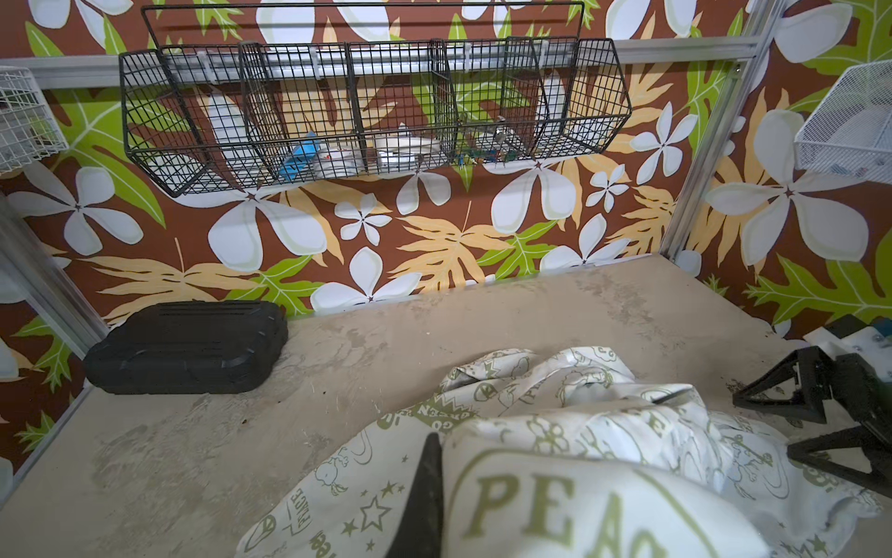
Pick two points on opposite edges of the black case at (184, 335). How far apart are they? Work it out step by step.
Real size: about 15.1 cm
Endpoints: (184, 301), (185, 393)
Size in pixels = sqrt((185 - 184)^2 + (393 - 301)^2) = 92 px
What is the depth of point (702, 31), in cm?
52.8
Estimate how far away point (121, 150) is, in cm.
43.3
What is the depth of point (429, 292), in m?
0.686
